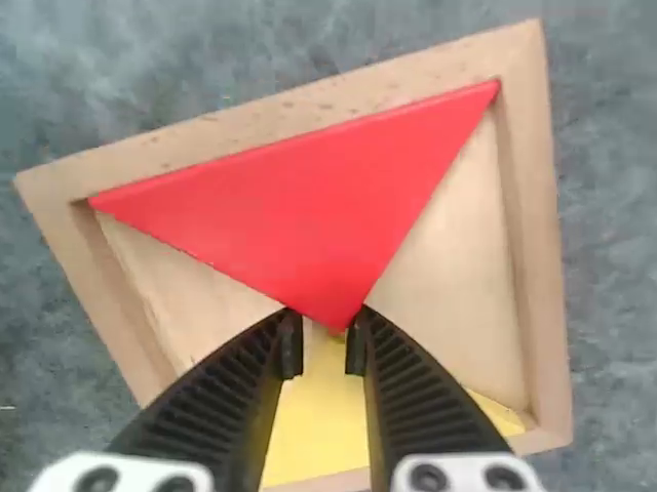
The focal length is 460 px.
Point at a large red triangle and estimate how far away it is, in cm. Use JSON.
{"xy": [308, 226], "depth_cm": 13.3}
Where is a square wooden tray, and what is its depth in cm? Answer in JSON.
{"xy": [287, 103], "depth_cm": 12.4}
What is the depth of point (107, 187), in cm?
13.0
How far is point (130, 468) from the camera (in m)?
0.073
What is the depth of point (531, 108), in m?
0.126
